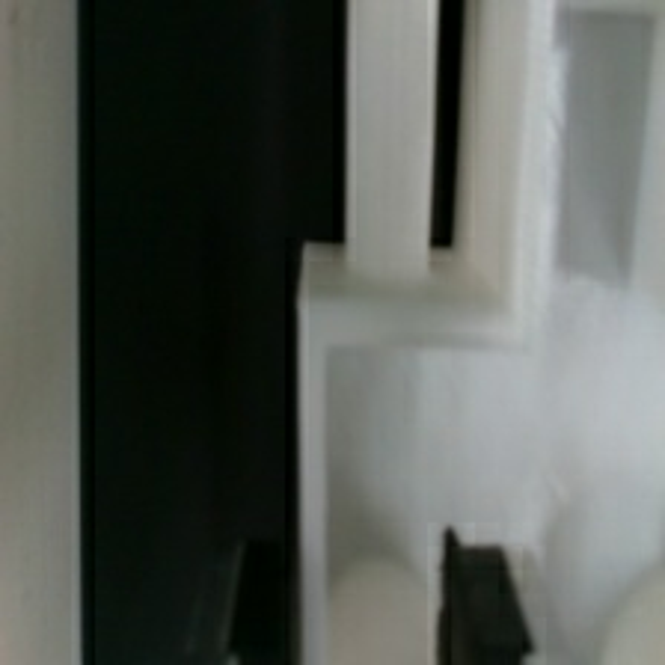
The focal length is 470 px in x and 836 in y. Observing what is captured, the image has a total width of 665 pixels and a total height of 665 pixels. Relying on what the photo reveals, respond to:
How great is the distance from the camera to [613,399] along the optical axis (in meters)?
0.07

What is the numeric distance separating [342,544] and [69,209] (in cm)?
6.3

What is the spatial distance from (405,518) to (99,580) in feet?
0.24

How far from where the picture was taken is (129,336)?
0.10 m

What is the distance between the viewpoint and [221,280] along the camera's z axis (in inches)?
3.82

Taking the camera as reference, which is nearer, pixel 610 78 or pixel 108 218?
pixel 610 78

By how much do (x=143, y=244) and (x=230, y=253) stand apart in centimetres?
1.7

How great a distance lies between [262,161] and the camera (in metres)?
0.09

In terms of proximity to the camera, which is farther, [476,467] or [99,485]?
[99,485]

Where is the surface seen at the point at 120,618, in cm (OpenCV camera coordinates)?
(-4.9, 3.7, 10.7)

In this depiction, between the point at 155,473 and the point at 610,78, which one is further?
the point at 155,473

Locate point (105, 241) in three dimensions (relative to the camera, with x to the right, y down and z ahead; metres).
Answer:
(-0.047, -0.010, 0.095)

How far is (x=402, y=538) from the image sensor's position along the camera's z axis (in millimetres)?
76

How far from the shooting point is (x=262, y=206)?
0.312 feet

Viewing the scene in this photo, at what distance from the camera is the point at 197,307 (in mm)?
98

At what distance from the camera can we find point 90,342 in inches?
3.84

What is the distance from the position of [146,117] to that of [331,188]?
0.04 meters

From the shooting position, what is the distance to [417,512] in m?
0.07

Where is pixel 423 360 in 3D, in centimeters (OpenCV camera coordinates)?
(1.3, 0.3, 7.3)
